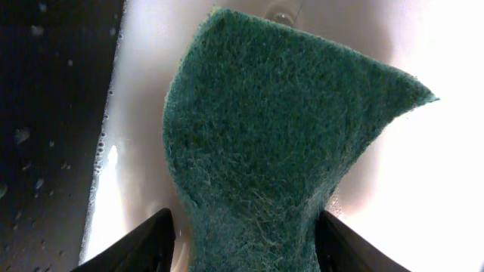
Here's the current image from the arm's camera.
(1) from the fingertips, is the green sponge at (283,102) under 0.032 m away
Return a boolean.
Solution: False
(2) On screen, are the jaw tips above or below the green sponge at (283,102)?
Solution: Below
